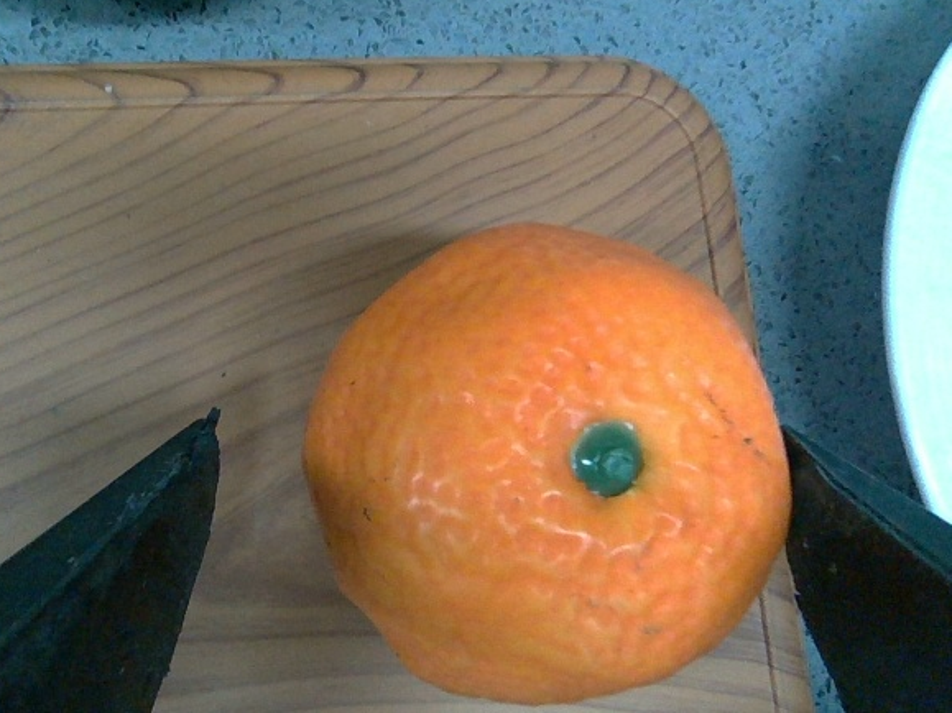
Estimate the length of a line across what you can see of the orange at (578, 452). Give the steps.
True span ≈ 6.2 cm
Edges: (323, 526), (769, 398)
Span in pixels = √((769 - 323)² + (526 - 398)²) = 464 px
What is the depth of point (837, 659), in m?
0.086
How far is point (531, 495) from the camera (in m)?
0.074
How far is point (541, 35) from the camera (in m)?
0.175
